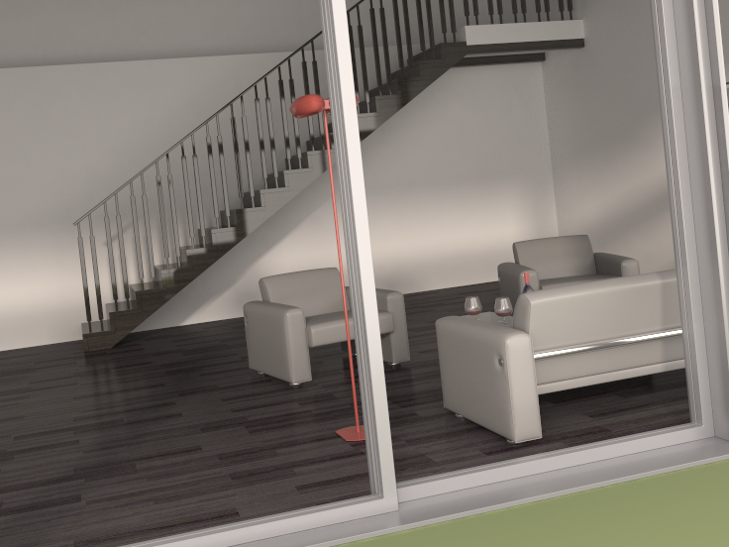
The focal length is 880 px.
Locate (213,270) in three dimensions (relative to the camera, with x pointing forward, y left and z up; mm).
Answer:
(9938, 1720, 40)

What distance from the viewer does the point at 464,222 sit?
10.9 metres

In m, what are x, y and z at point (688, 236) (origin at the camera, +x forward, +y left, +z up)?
(3.96, -1.43, 0.17)

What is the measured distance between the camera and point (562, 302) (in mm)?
4236

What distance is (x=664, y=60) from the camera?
3.90 metres

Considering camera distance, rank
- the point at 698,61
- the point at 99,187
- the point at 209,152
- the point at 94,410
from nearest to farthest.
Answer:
the point at 698,61 → the point at 94,410 → the point at 209,152 → the point at 99,187

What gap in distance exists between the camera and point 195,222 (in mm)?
9846

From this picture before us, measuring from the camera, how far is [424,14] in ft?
38.3

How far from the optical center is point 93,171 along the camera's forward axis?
9459mm

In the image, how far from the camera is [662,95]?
3949 mm

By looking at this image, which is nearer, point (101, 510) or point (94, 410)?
point (101, 510)

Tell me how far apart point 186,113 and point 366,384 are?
22.7 ft

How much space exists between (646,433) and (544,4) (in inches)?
283

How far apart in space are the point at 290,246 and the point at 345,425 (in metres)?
5.48

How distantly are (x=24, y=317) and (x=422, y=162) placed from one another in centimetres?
493

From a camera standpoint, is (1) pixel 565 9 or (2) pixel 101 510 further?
(1) pixel 565 9

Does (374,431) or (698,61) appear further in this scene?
(698,61)

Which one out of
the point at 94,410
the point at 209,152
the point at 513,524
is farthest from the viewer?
the point at 209,152

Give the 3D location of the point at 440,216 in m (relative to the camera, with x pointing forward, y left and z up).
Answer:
(10.80, -0.93, 0.70)

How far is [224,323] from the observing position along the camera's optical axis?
9659 millimetres

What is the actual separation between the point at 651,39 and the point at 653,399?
17.8 ft

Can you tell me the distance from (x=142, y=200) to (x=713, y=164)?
23.0ft

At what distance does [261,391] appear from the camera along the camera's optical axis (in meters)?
5.98
